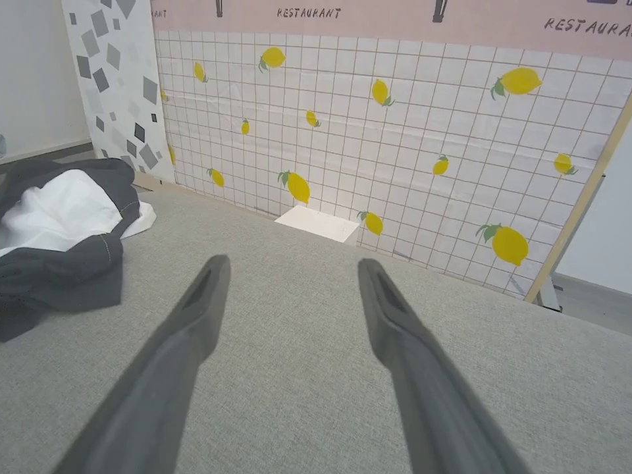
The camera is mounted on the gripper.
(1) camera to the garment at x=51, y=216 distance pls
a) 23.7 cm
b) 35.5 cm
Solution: b
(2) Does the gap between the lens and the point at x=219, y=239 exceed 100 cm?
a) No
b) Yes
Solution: a
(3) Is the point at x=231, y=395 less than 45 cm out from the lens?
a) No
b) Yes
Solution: b
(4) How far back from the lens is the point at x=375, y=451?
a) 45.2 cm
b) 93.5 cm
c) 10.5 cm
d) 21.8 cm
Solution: d
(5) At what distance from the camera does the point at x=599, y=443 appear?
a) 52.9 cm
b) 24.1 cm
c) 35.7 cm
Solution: b
